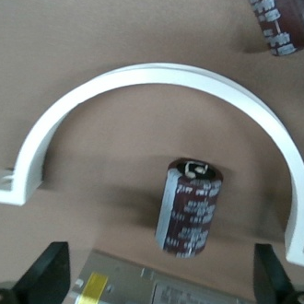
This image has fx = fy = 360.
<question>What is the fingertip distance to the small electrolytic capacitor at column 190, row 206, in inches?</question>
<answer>1.3 inches</answer>
